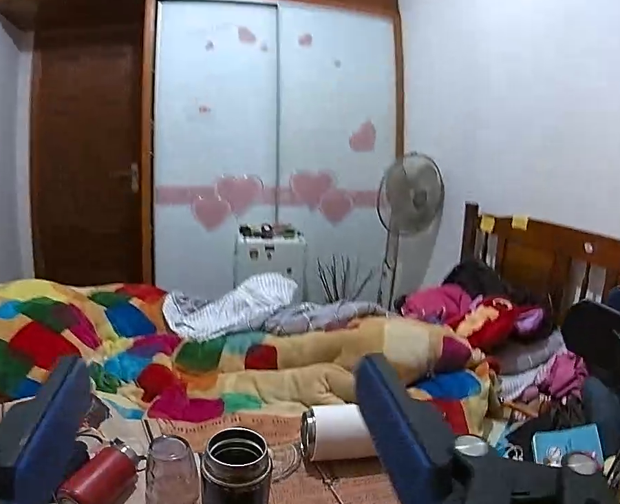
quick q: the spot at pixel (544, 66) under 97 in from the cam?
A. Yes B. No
A
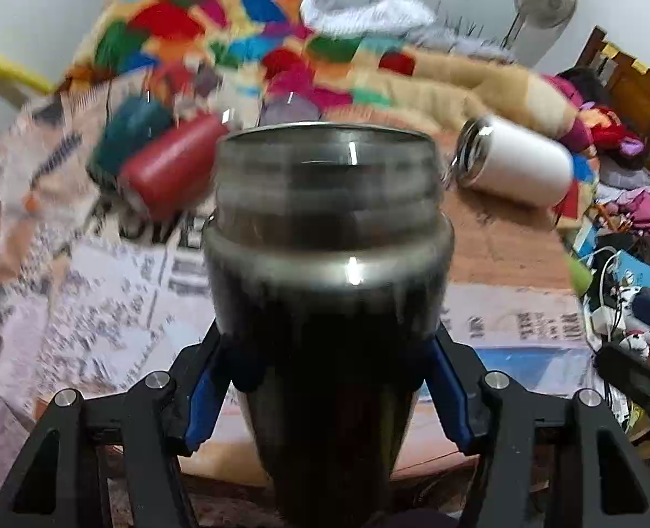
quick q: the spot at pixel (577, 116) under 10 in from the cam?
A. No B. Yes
A
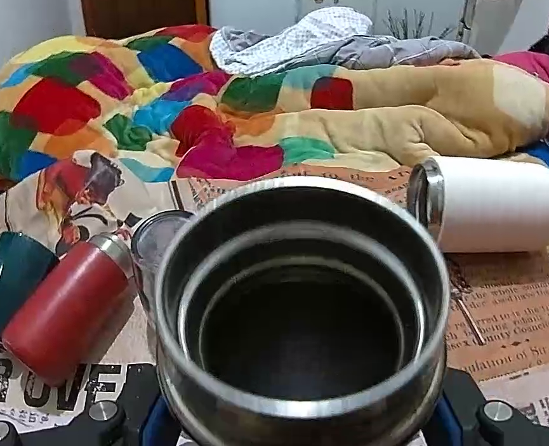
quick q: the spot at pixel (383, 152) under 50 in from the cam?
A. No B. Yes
B
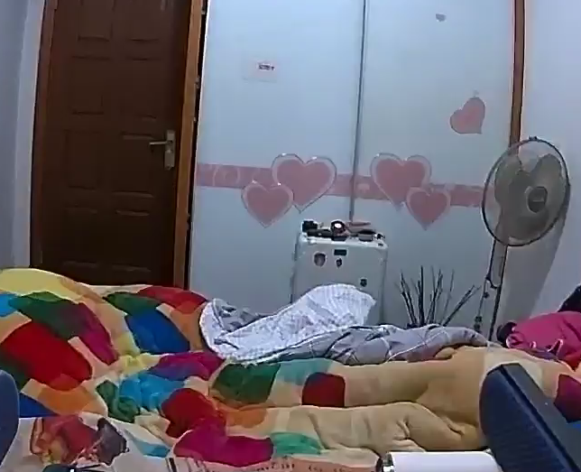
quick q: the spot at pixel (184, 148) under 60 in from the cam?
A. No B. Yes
A
